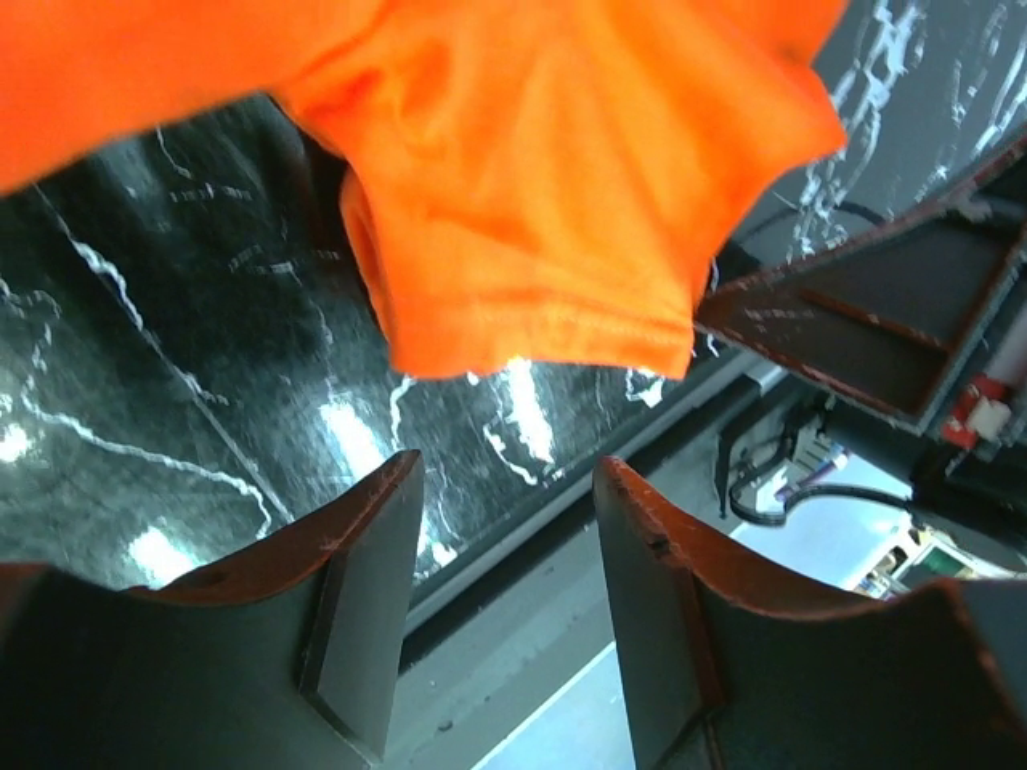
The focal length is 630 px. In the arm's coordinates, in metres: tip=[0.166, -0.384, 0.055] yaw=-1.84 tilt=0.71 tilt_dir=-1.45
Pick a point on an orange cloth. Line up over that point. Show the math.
Orange cloth: at (557, 159)
Spot straight below the gripper: (414, 389)
Gap right in the image ≈ 0.039 m
Gap up in the image ≈ 0.059 m
Image right, in the arm's axes = (cos(yaw), sin(yaw)) = (cos(-1.84), sin(-1.84)) = (-0.266, -0.964)
Image up, in the arm's axes = (-sin(yaw), cos(yaw)) = (0.964, -0.266)
Move = gap right × image right + gap up × image up = 0.039 × (-0.266, -0.964) + 0.059 × (0.964, -0.266) = (0.047, -0.053) m
Goal = tip + move = (0.166, -0.384) + (0.047, -0.053) = (0.213, -0.437) m
Length of the move = √(0.047² + (-0.053)²) = 0.071 m
Lined up before moving (within 0.02 m)? 0.071 ≥ 0.02, so no
